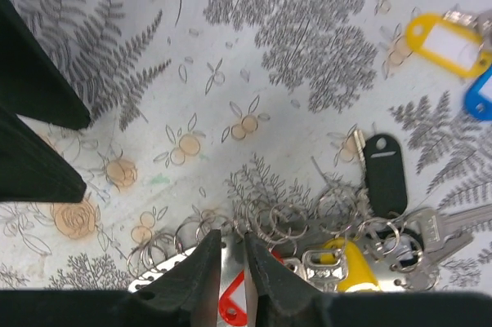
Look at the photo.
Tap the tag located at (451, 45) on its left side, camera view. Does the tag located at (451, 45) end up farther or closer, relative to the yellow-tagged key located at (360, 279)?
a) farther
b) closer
a) farther
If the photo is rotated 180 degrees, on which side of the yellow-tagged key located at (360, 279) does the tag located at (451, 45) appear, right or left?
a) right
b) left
b) left
